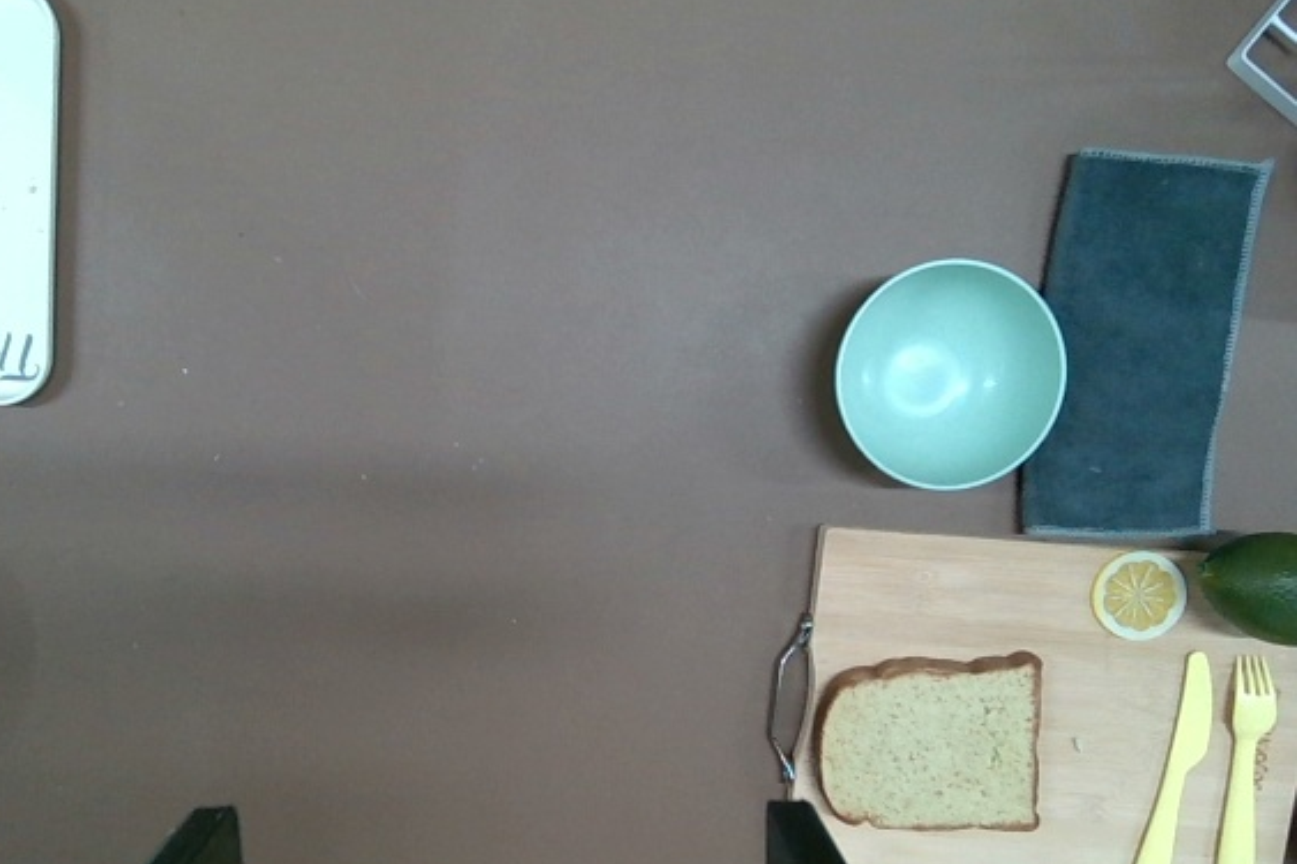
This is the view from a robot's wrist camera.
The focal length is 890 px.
In the wrist camera image, does the grey cloth at (x=1155, y=229) need to be moved right or left to be at the cutting board at (x=957, y=597)? Answer: left
To reach the grey cloth at (x=1155, y=229), which way would the green bowl at (x=952, y=362) need to slide across the image, right or left? Answer: right
Moving the grey cloth at (x=1155, y=229) toward the slice: is that a move to the left or to the right in this view? Answer: left
Does the slice measure wider than 10 inches? Answer: No
in the photo, does the grey cloth at (x=1155, y=229) have to go down or up to get to the green bowl at (x=952, y=362)? Answer: down
